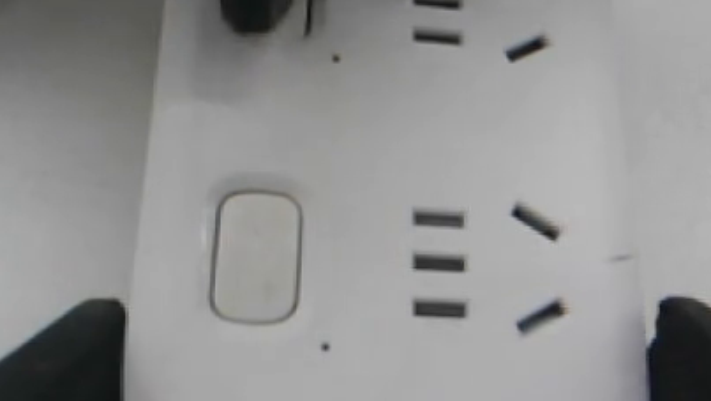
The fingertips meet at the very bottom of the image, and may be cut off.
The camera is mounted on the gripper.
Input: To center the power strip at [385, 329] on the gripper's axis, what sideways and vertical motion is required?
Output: Left by 2 millimeters / up by 11 millimeters
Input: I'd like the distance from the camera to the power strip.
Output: 115 millimeters
